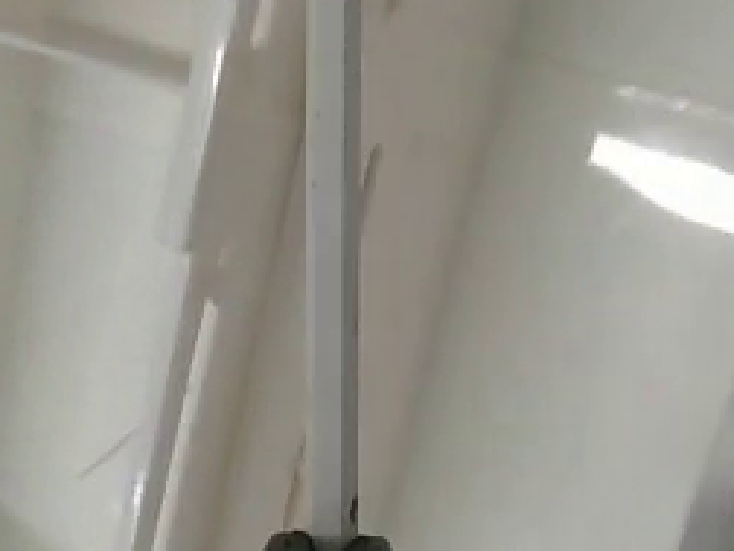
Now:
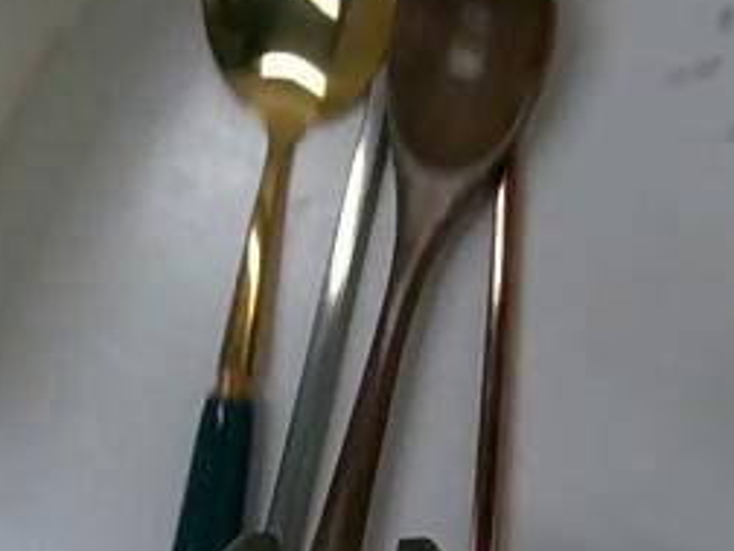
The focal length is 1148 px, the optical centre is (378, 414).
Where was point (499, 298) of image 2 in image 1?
out of view
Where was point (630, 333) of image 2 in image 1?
out of view
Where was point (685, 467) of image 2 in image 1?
out of view
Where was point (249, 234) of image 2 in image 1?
out of view
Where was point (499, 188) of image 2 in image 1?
out of view
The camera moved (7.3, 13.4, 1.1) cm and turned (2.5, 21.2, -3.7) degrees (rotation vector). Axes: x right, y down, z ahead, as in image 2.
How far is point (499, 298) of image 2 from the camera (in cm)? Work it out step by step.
Same point in image 1: out of view, so can't triangulate
Estimated depth: about 23.0 cm
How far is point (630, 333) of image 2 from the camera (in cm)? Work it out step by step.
Same point in image 1: out of view, so can't triangulate
Estimated depth: about 22.8 cm
